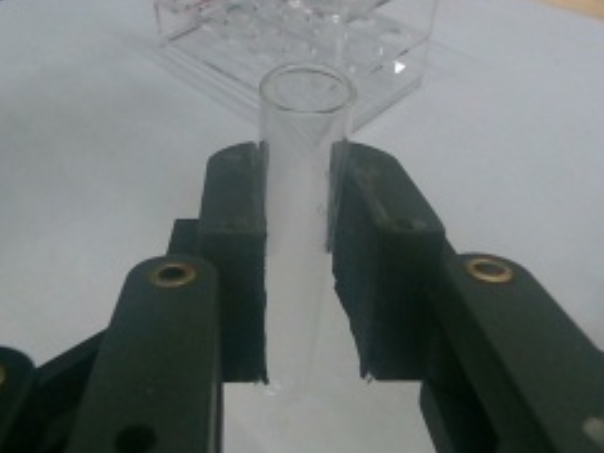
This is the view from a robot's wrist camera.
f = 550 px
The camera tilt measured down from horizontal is 48°.
